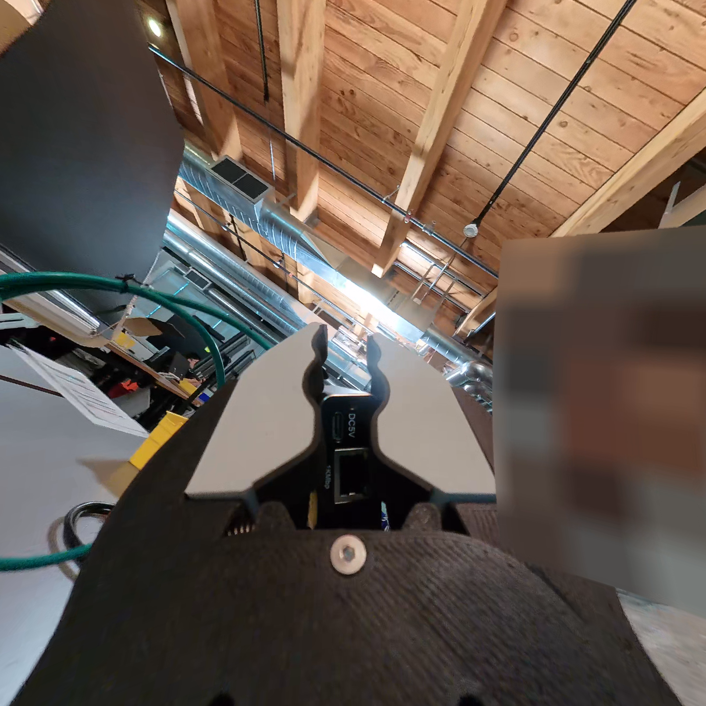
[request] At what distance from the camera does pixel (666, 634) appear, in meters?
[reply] Approximately 0.213 meters
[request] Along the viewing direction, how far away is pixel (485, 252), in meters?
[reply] Approximately 2.908 meters
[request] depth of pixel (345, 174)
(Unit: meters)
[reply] Approximately 2.491 meters
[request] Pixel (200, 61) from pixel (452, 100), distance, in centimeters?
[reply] Approximately 262.6 centimeters
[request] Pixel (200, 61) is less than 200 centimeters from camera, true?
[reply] No
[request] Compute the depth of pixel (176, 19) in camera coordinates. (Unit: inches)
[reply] Approximately 101.4 inches
